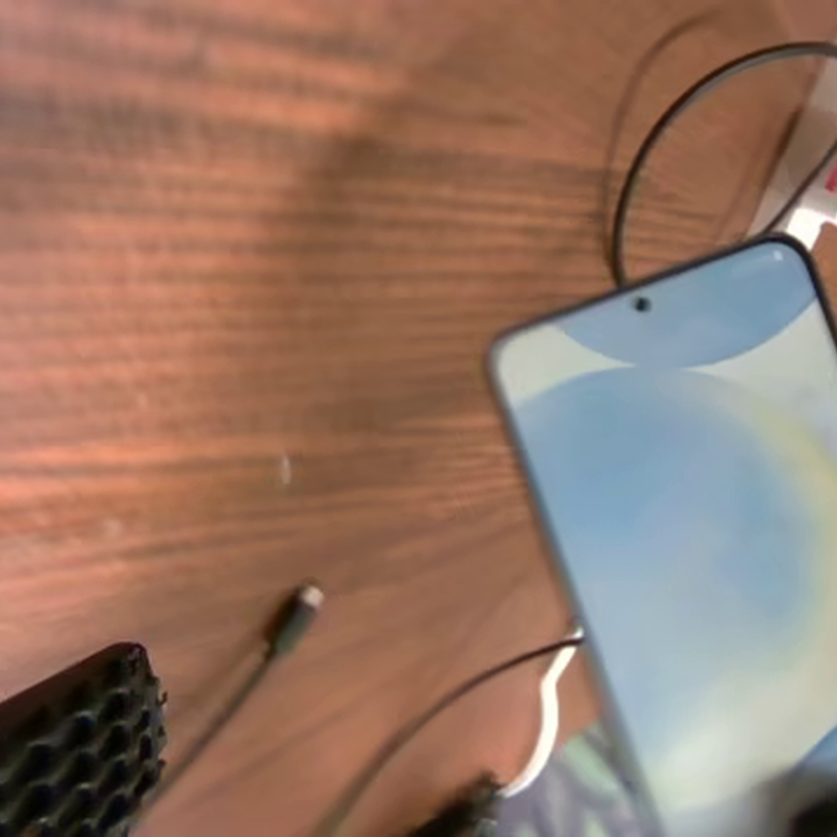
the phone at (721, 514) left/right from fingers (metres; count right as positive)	0.042
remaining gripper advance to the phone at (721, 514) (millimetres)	66
